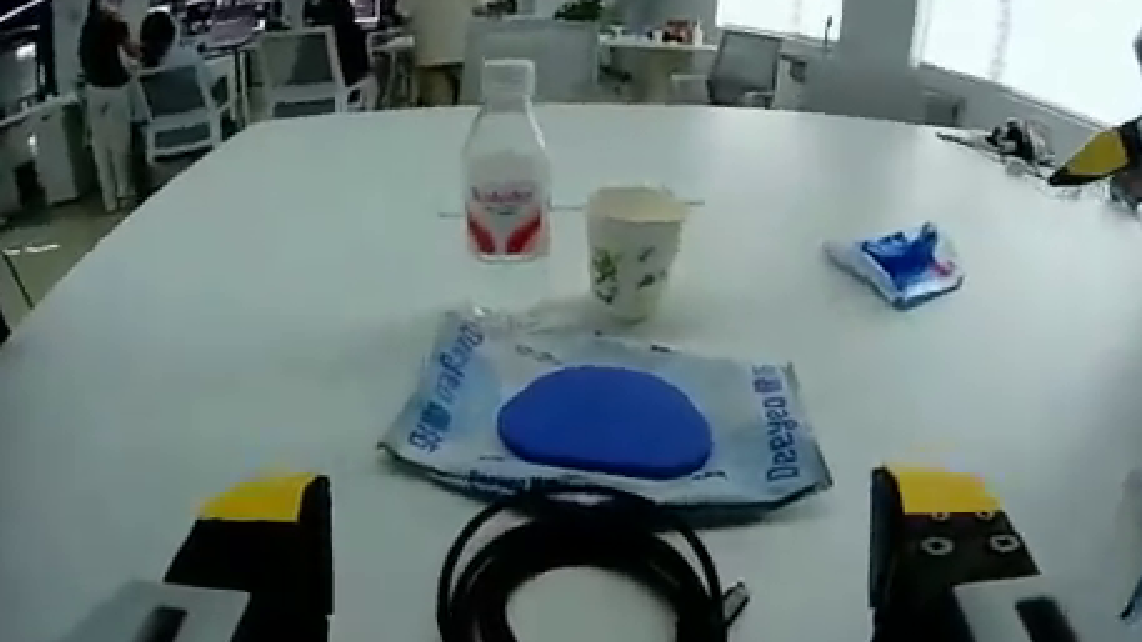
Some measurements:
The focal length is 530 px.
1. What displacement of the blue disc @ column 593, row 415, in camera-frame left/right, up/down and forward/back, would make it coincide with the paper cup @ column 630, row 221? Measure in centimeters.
2.3 cm right, 10.5 cm up, 6.4 cm forward
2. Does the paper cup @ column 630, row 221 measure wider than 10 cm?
no
